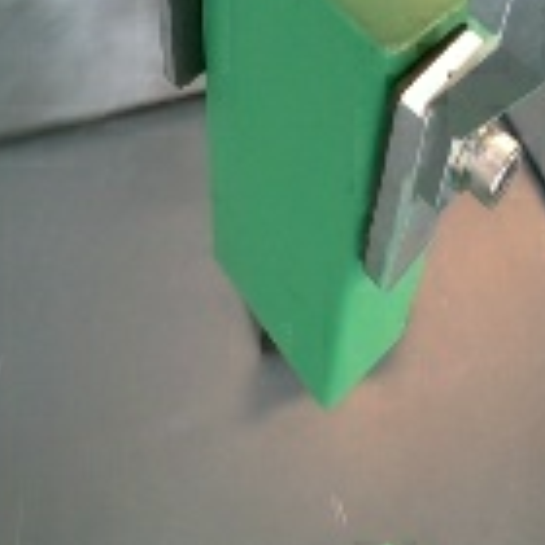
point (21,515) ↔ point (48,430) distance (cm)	4.8
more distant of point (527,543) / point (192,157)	point (192,157)
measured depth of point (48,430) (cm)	42.0
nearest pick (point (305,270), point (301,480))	point (305,270)
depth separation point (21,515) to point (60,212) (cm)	12.4
